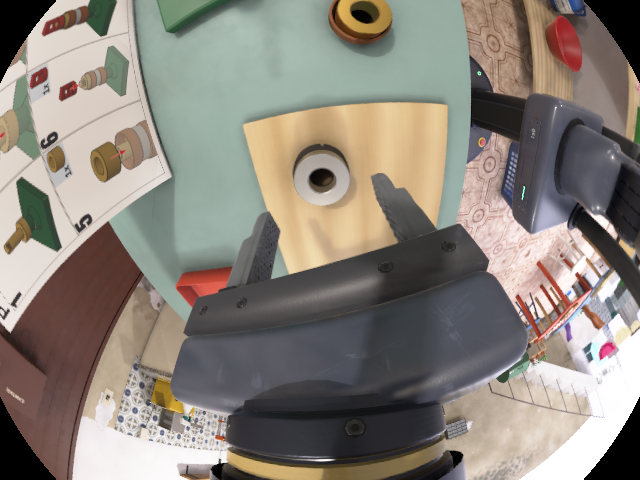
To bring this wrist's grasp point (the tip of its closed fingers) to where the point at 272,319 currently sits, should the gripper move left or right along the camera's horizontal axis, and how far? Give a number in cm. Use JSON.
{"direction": "left", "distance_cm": 1.6}

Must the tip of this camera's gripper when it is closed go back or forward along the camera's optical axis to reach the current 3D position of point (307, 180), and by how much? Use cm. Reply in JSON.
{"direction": "forward", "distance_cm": 4.0}

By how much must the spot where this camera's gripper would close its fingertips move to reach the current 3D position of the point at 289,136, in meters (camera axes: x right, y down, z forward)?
(-0.033, -0.079, 0.044)

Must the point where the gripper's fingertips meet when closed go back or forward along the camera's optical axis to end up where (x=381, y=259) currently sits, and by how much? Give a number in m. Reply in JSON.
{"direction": "back", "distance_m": 0.090}

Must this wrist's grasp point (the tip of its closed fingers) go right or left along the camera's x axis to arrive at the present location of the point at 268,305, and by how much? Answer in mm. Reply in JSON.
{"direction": "left", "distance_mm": 19}

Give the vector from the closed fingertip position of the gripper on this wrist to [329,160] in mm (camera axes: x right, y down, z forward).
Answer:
(7, -45, 28)

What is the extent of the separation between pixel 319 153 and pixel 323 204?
0.168 feet

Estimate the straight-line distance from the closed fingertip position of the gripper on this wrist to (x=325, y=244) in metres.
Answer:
0.13

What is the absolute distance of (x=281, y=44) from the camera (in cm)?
14.4

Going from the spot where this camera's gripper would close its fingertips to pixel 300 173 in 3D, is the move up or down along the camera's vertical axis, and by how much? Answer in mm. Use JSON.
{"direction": "up", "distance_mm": 35}

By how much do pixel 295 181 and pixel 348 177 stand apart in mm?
49

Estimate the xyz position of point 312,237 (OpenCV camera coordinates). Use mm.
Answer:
(-10, -3, 277)

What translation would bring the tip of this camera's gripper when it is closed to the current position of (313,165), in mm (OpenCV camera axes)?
(-8, -41, 31)

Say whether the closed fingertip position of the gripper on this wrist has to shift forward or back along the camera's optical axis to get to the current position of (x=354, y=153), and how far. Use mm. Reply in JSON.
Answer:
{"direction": "forward", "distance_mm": 57}

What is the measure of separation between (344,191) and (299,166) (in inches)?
1.93

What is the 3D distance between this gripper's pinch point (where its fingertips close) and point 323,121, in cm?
9.8

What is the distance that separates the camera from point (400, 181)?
0.754 feet

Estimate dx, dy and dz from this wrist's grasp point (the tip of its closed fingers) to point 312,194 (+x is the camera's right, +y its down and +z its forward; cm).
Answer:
(-0.9, -1.8, 4.9)

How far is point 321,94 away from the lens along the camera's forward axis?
17.9 cm

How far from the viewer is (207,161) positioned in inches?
8.49
